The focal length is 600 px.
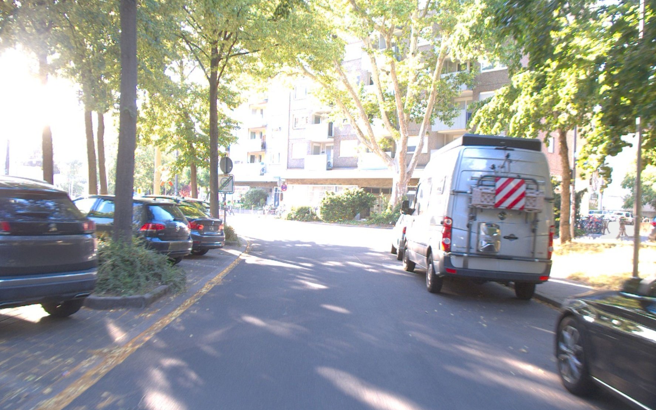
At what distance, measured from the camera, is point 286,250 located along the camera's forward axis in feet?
63.7

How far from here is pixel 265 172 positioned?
234 feet

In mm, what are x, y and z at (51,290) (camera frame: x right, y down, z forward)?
(-2944, 871, 6366)

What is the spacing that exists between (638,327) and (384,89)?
1572 inches

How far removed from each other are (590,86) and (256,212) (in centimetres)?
5560

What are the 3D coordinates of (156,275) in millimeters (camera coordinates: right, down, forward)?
(-2869, 1118, 9999)

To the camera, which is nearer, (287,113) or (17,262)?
(17,262)

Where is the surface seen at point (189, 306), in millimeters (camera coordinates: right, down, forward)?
(-2091, 1451, 9001)

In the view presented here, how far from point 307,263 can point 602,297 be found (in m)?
11.0

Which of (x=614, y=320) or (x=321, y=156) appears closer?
(x=614, y=320)

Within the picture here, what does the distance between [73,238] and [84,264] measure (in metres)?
0.35

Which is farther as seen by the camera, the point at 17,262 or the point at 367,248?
the point at 367,248

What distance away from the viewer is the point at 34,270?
630cm

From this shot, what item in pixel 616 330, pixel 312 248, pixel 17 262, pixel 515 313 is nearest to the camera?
pixel 616 330

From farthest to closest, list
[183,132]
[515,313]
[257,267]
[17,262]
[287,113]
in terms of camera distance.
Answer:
[287,113] > [183,132] > [257,267] > [515,313] > [17,262]

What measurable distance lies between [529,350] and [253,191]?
5850 cm

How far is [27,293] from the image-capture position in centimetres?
615

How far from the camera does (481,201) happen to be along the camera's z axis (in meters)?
9.87

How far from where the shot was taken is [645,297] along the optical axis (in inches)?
166

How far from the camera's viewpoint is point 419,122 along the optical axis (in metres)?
41.9

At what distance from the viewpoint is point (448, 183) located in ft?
35.0

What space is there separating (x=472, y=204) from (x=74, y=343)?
21.3ft

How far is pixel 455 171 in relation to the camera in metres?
10.2
